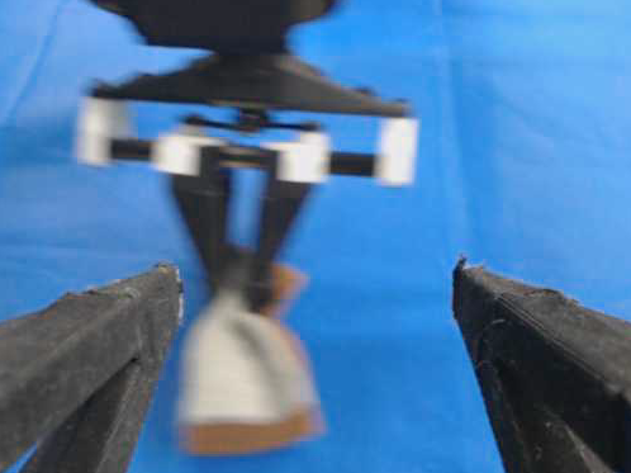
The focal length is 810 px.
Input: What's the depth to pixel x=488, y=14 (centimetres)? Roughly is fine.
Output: 55
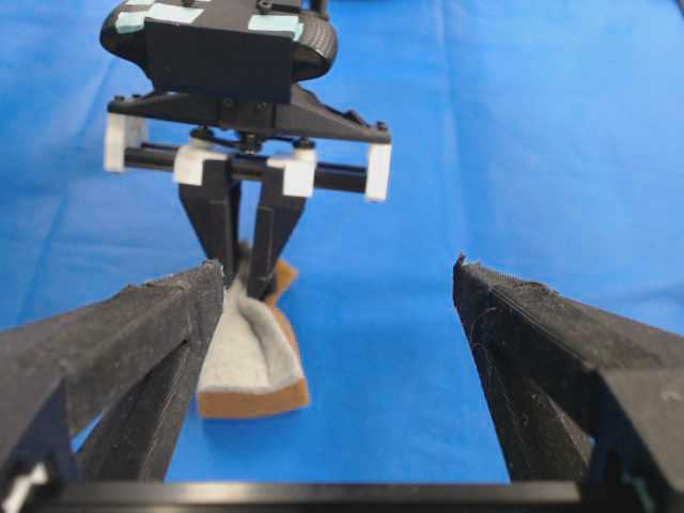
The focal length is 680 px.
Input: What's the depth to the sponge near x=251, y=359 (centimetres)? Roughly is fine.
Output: 35
